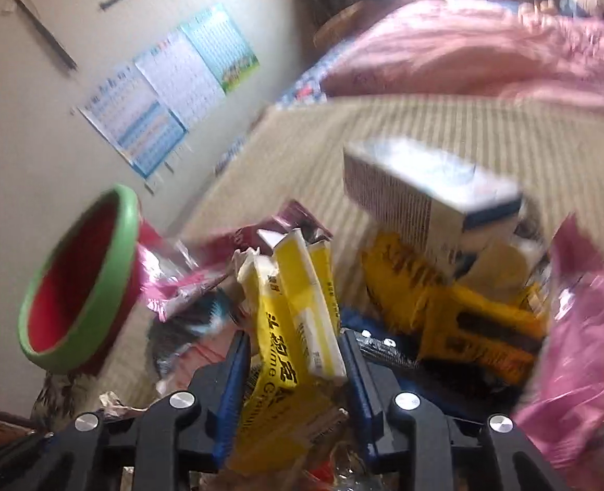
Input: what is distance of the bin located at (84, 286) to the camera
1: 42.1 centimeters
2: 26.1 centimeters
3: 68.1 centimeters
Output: 1: 42.1 centimeters
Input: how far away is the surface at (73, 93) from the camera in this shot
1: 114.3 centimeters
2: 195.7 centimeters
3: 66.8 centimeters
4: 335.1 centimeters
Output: 1: 114.3 centimeters
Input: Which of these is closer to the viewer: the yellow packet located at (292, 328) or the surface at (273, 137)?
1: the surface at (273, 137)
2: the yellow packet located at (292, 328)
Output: 2: the yellow packet located at (292, 328)
